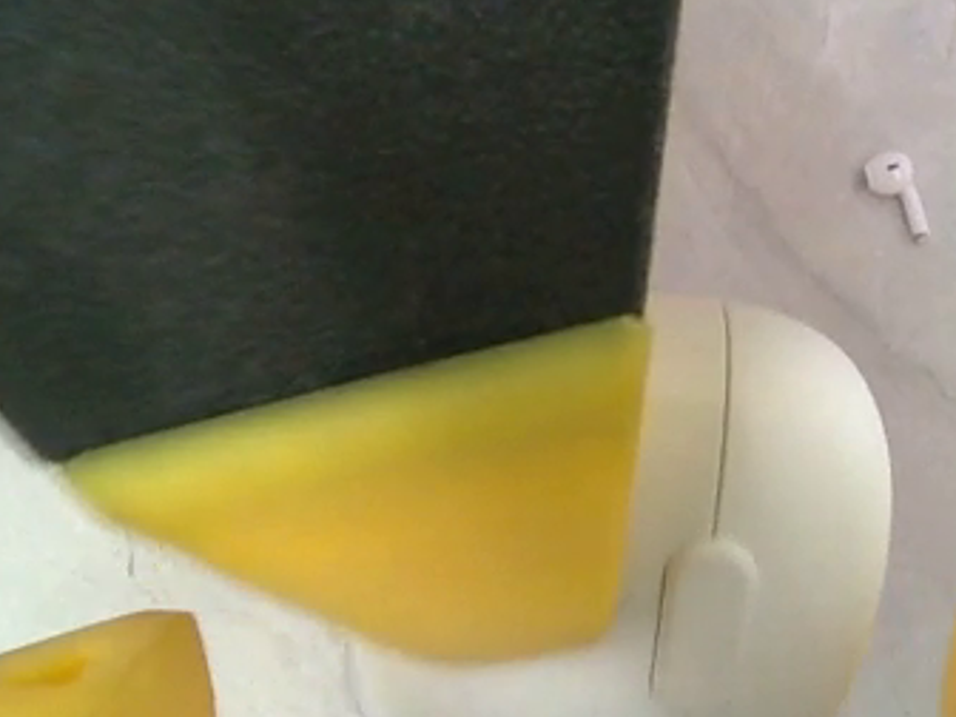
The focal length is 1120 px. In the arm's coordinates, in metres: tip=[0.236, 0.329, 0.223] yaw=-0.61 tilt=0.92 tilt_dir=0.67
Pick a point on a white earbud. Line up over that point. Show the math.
White earbud: at (891, 172)
Going straight down, the gripper lands at: (276, 715)
Gap right in the picture ≈ 0.193 m
Gap up in the picture ≈ 0.175 m
Picture right, in the arm's axes = (cos(yaw), sin(yaw)) = (cos(-0.61), sin(-0.61)) = (0.820, -0.573)
Picture up, in the arm's axes = (-sin(yaw), cos(yaw)) = (0.573, 0.820)
Move = gap right × picture right + gap up × picture up = 0.193 × (0.820, -0.573) + 0.175 × (0.573, 0.820) = (0.259, 0.033) m
Goal = tip + move = (0.236, 0.329) + (0.259, 0.033) = (0.495, 0.362) m
Length of the move = √(0.259² + 0.033²) = 0.261 m
Already lined up (within 0.02 m)? 0.261 ≥ 0.02, so no
